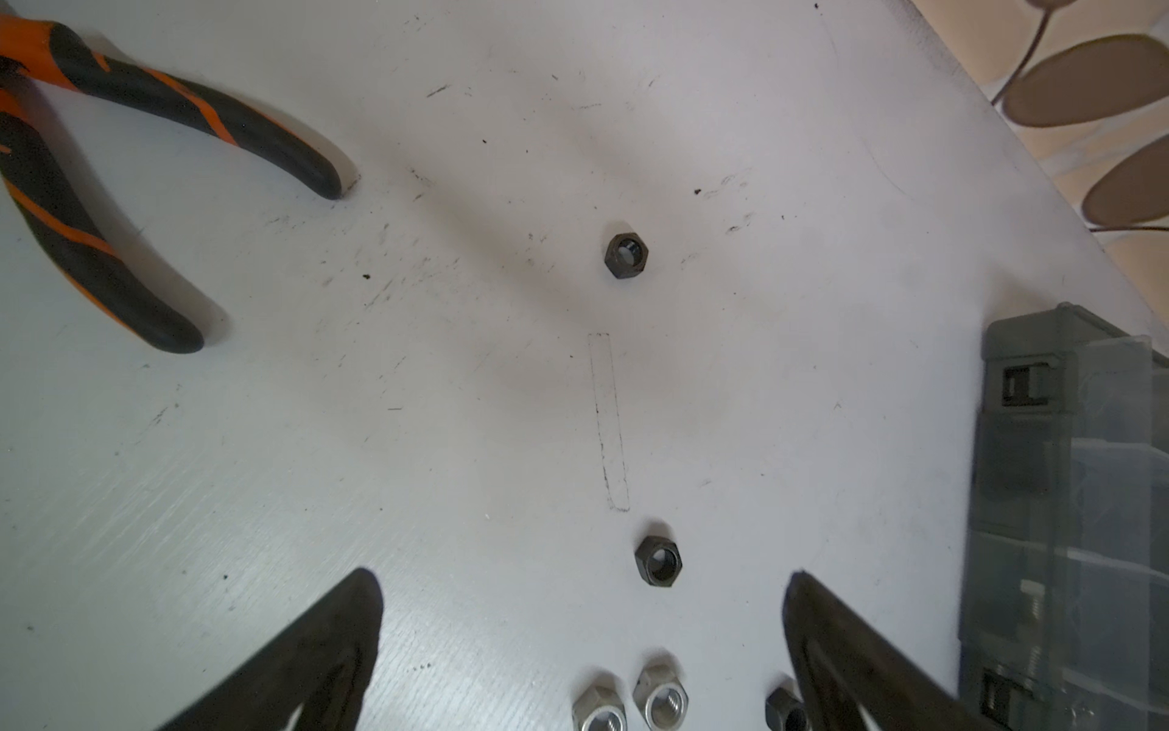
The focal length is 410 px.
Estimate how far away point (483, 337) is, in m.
0.20
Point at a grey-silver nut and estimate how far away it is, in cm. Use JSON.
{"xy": [603, 706], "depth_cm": 19.2}
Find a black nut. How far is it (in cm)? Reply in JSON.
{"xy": [659, 559], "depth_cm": 21.6}
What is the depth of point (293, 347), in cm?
17.9
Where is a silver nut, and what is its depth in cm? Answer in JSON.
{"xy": [659, 694], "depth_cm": 20.7}
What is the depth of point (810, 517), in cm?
25.2
